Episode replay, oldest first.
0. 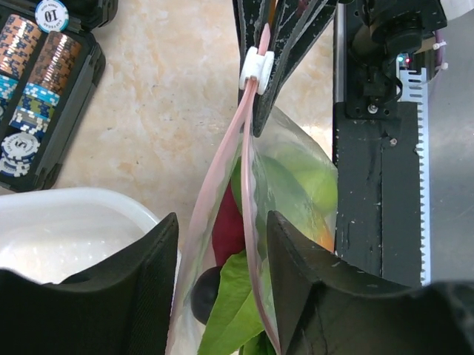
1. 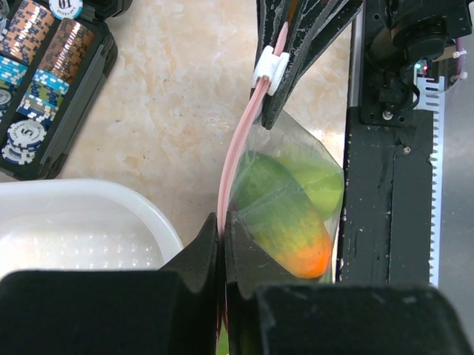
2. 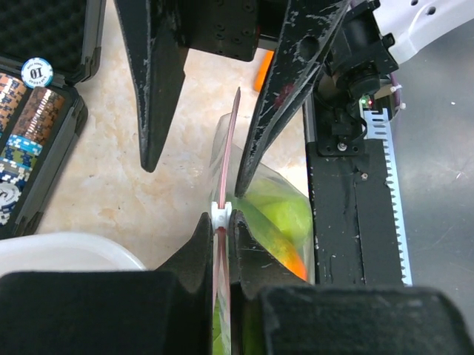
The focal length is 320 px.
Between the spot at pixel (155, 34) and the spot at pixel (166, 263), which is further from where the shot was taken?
spot at pixel (155, 34)
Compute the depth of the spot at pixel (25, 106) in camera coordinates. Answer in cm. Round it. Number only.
38
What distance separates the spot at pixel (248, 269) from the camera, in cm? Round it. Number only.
8
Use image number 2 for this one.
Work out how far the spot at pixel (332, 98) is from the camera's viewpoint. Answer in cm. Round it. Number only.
46
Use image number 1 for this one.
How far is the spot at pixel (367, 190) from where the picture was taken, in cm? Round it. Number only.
43
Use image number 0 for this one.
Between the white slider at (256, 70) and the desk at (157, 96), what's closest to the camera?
white slider
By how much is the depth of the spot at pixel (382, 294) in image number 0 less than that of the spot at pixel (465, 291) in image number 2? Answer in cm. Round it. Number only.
40
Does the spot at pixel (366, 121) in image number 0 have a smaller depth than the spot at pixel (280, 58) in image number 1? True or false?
False.
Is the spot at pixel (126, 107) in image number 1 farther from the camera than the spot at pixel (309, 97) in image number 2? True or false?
False.
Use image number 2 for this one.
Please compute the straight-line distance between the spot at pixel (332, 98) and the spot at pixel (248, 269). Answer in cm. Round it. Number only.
42
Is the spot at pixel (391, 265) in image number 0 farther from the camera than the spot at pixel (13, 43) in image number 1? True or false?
True.
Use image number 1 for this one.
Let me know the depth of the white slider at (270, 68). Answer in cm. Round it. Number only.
12
